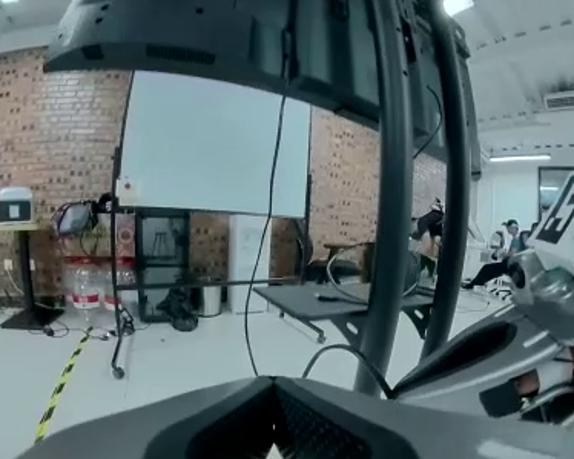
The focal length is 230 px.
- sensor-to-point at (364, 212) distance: 2.93 meters.
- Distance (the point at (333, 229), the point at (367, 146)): 1.20 meters.
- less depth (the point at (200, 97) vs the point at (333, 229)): The point at (200, 97).
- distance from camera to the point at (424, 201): 3.56 meters.
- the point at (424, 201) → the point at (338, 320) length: 3.93 meters.
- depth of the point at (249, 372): 1.04 meters.
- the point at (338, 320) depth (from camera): 0.34 meters.
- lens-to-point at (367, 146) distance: 2.92 meters.
